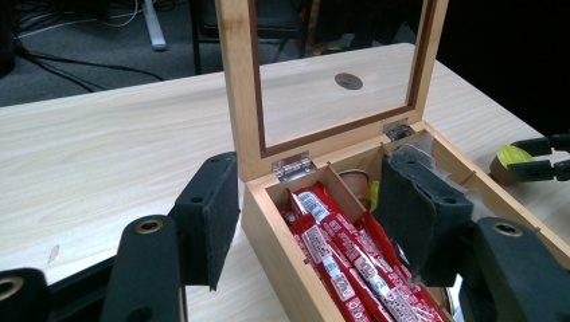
**Question:** how wide the small metal hinge at (292, 168) is? I need it in cm. No need to be exact.
**Answer:** 2

**Question:** Range to the lid? I need it in cm. No need to be exact.
**Answer:** 28

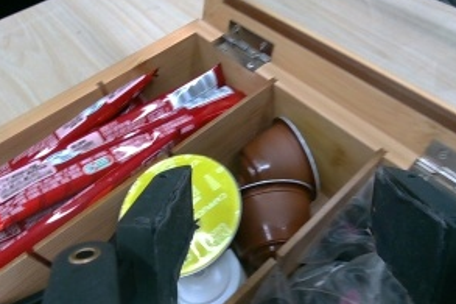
**Question:** Range to the small metal hinge at (240, 42)? I need it in cm. No need to be exact.
**Answer:** 21

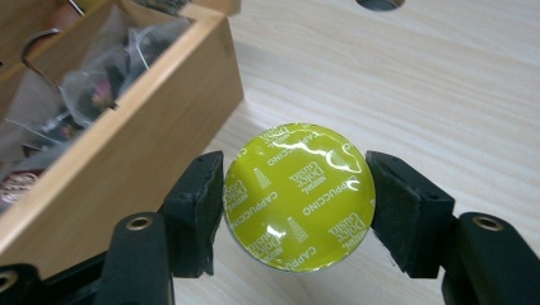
**Question:** Range to the yellow-green foil lid? I need it in cm. No need to be exact.
**Answer:** 8

